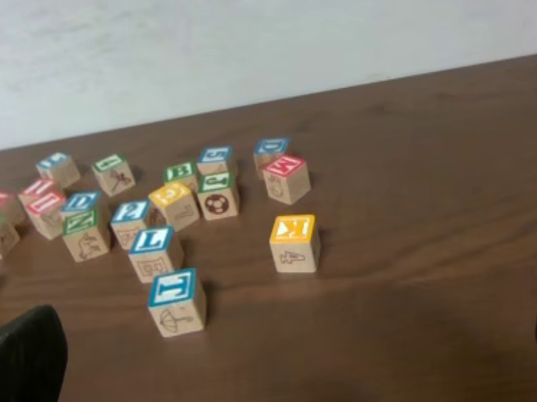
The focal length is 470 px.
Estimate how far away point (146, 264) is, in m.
0.352
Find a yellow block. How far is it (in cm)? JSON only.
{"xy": [294, 226], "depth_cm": 34.1}
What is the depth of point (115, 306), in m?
0.349
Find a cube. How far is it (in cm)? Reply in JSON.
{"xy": [156, 251], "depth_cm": 34.7}
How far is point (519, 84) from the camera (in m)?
0.540
